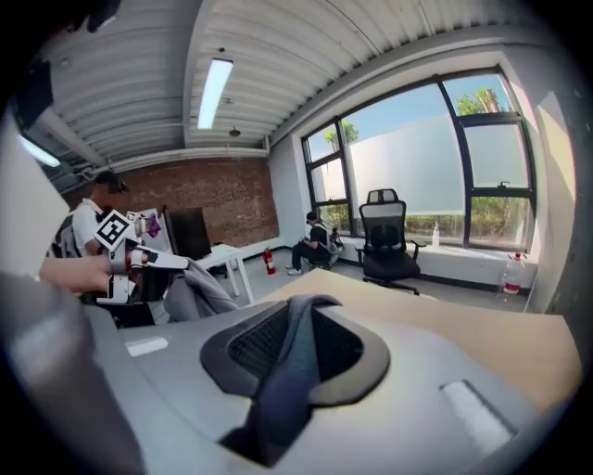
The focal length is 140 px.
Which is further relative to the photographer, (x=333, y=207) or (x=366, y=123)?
(x=333, y=207)

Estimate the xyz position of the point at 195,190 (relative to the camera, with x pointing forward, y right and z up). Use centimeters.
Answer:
(237.0, -218.0, 89.8)

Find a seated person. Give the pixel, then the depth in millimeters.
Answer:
[313, 244], 1958 millimeters

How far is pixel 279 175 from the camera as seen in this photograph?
310.3cm

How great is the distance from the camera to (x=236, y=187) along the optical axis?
2913 mm

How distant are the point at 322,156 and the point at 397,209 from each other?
1.774 metres

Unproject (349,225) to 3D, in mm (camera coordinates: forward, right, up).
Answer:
(2330, 825, 151)

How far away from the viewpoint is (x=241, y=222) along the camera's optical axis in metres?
3.057

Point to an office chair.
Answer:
(384, 236)

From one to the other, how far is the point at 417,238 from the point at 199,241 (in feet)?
8.300

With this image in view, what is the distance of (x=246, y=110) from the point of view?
1761 mm

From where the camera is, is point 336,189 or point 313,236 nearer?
point 313,236

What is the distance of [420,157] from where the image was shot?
1299 mm

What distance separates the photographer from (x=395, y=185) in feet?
5.443

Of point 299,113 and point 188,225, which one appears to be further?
point 299,113

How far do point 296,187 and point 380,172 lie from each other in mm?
1604

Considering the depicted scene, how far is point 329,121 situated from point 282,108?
859 millimetres

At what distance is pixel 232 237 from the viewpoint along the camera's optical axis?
2.956m

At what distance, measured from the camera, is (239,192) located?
2.962 m
